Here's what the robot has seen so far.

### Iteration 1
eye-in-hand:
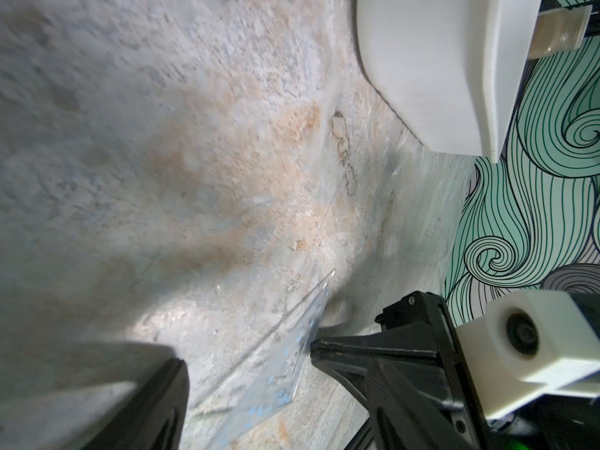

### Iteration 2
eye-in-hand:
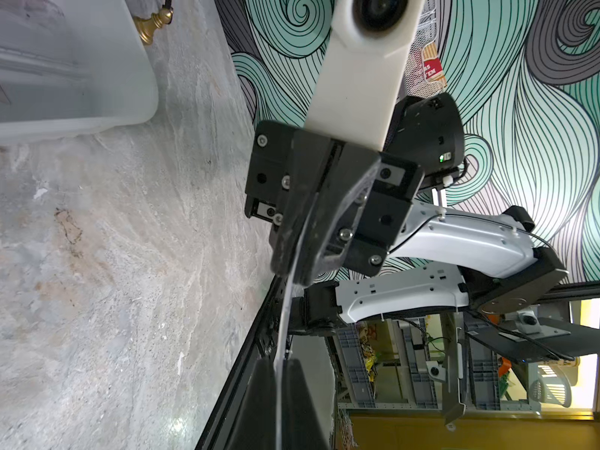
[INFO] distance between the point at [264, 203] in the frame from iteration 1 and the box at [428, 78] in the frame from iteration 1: 10.5 cm.
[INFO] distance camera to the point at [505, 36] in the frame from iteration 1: 27.4 cm.
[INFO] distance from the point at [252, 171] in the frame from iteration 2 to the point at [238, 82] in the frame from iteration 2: 53.8 cm.
